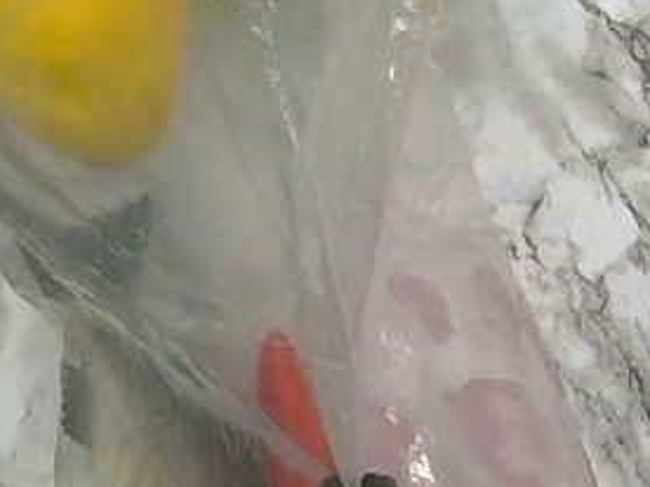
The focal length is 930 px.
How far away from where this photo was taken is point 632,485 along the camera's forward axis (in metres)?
0.300

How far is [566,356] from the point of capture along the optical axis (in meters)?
0.324

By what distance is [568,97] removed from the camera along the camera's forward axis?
1.221 ft

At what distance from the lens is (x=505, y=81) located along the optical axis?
1.248ft

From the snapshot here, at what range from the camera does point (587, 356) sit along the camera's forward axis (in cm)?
32.3

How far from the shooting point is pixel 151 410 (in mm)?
224

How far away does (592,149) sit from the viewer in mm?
360

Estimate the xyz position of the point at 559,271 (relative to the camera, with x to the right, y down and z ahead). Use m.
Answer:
(0.087, 0.010, 0.340)

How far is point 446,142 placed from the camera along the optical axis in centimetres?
36.8

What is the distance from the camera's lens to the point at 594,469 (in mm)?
305
